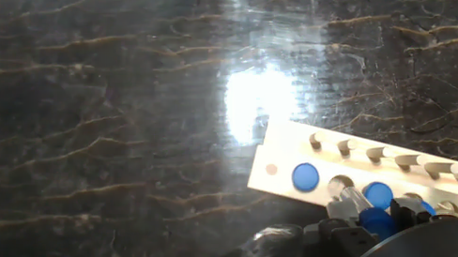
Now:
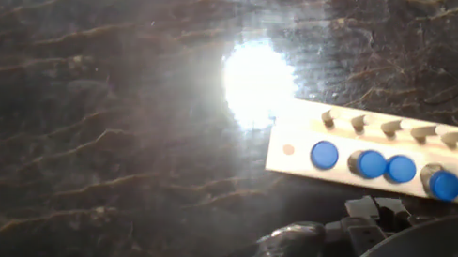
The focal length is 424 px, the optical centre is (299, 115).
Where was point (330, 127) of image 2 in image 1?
[317, 149]
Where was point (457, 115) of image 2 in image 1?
[442, 146]
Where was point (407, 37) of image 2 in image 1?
[399, 66]
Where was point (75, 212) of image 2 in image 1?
[61, 216]
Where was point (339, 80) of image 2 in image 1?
[329, 103]
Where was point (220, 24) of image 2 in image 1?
[217, 42]
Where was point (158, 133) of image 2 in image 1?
[149, 144]
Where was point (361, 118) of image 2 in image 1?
[346, 143]
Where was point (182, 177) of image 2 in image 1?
[169, 189]
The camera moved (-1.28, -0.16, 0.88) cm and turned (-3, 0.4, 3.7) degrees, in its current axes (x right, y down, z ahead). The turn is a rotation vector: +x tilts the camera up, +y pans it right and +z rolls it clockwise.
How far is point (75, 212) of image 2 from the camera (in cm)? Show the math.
Match in image 1: (61, 216)
Lens distortion: small
With the camera's turn undone = (61, 216) rotated by (3, -0.4, -3.7) degrees = (66, 208)
Shift in x = 66 - 75 = -9 px, too small to triangulate
Depth by eye ~ 40.4 cm
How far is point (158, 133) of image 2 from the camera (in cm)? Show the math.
Match in image 1: (149, 144)
Lens distortion: small
With the camera's turn undone = (149, 144) rotated by (3, -0.4, -3.7) degrees = (148, 132)
Shift in x = 148 - 158 = -10 px
Pixels from centre = 148 - 299 = -151 px
Depth = (focal length * move right - pixels from centre * move ahead) / shift = (424 * (-1.28) - (-151) * 0.88) / (-10) = (-542.72 - (-132.88)) / (-10) = -409.84 / (-10) = 41.0 cm
